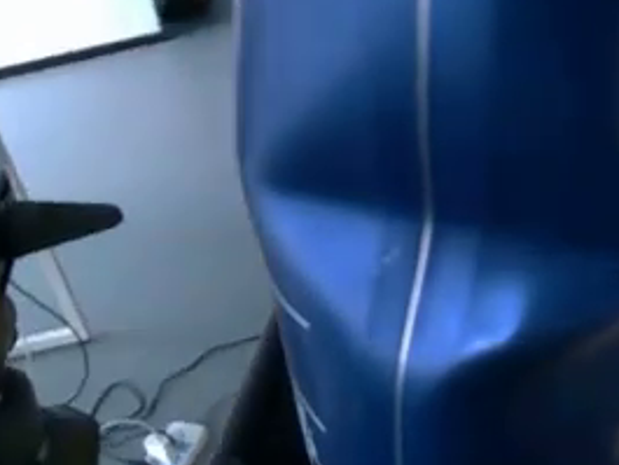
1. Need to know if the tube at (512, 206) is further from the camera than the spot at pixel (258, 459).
no
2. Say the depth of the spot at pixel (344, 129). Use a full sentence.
Relative to the camera, the spot at pixel (344, 129) sits at a depth of 0.049 m.
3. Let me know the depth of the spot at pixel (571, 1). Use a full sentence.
The spot at pixel (571, 1) sits 0.042 m from the camera.
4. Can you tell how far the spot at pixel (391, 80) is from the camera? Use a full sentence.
Relative to the camera, the spot at pixel (391, 80) sits at a depth of 0.046 m.
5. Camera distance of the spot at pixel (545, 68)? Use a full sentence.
The spot at pixel (545, 68) lies at roughly 0.043 m from the camera.
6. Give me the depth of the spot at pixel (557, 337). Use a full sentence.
The z-distance from the camera to the spot at pixel (557, 337) is 0.050 m.
